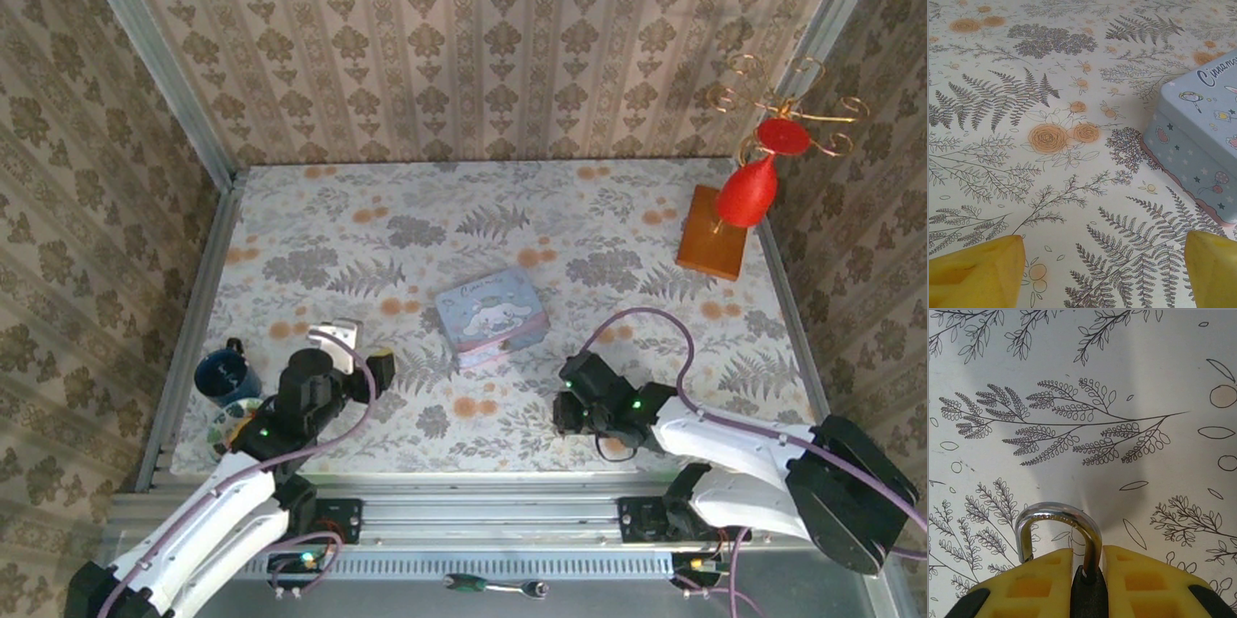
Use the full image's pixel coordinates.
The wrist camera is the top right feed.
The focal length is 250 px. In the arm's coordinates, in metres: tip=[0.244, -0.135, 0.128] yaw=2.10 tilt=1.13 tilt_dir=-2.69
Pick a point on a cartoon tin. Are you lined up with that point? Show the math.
Cartoon tin: pixel (1226, 122)
Going straight down, the gripper lands at: (1080, 296)
Gap right in the picture ≈ 0.108 m
Gap up in the picture ≈ 0.115 m
Picture right, in the arm's axes = (cos(yaw), sin(yaw)) = (cos(2.10), sin(2.10)) = (-0.505, 0.863)
Picture up, in the arm's axes = (-sin(yaw), cos(yaw)) = (-0.863, -0.505)
Move = gap right × picture right + gap up × picture up = 0.108 × (-0.505, 0.863) + 0.115 × (-0.863, -0.505) = (-0.154, 0.035) m
Goal = tip + move = (0.244, -0.135) + (-0.154, 0.035) = (0.090, -0.100) m
Distance to move = √((-0.154)² + 0.035²) = 0.158 m
Lined up (within 0.02 m)? 0.158 ≥ 0.02, so no
